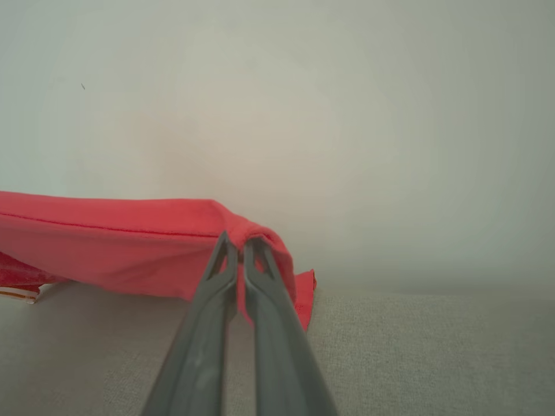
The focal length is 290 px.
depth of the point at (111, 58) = 15.0 in
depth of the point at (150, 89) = 15.3 in
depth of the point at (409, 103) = 12.8 in
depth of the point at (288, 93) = 13.7 in
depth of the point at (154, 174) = 17.7 in
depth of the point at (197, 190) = 17.4 in
